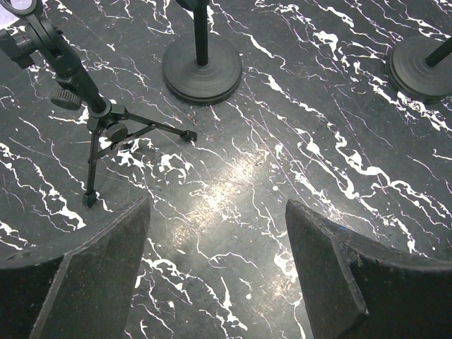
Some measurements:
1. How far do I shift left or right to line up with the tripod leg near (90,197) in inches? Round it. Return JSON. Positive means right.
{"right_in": -6}
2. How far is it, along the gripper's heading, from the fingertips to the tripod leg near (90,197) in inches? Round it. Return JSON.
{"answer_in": 4}
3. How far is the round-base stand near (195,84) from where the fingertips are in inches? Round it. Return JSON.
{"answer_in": 11}
